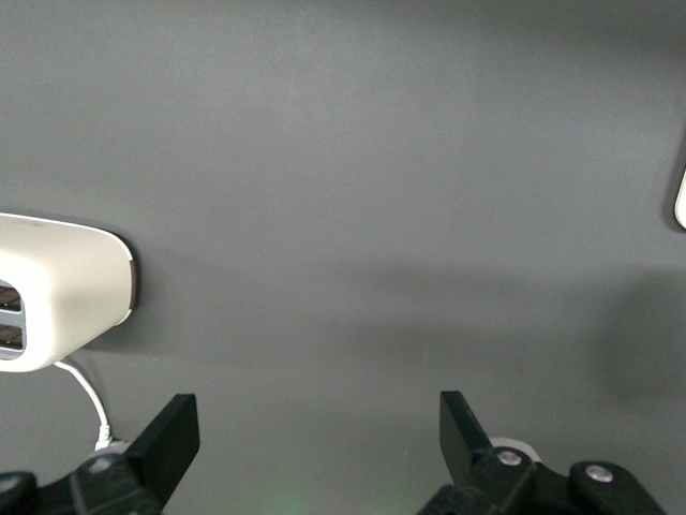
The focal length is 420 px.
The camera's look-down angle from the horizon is 76°.
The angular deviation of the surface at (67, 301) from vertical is 5°.
